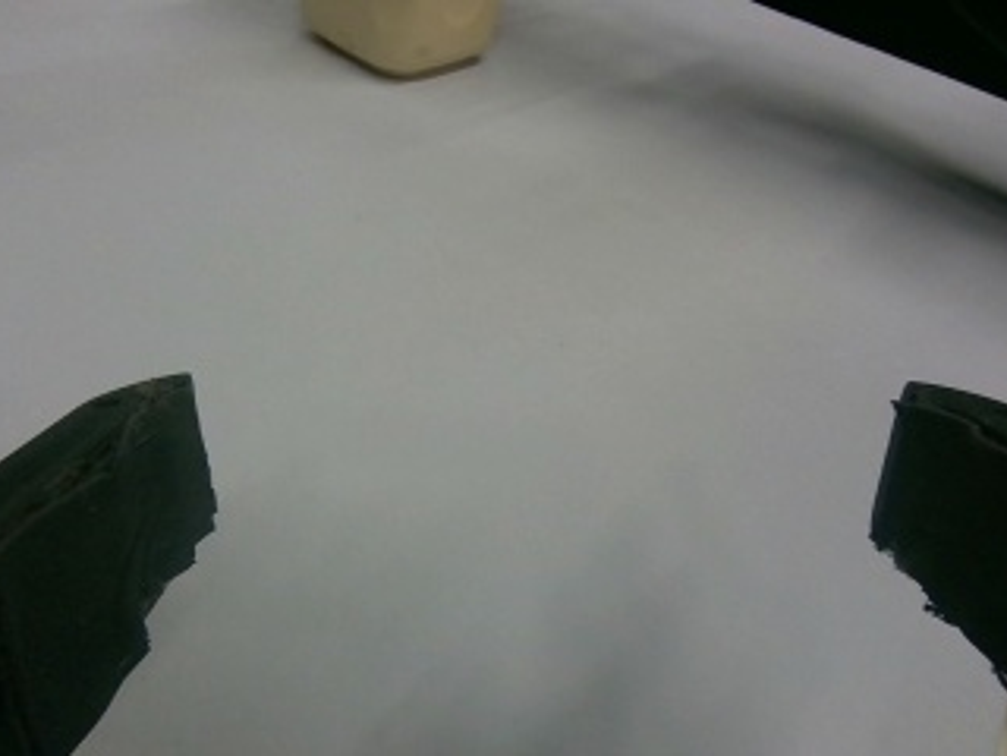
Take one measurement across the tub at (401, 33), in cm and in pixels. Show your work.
Real size ~ 8.9 cm
Opposite edges: (319, 39), (492, 39)
Size in pixels = 492 - 319 = 173 px
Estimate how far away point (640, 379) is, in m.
0.217
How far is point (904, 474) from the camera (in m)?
0.080
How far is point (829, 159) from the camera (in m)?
0.361
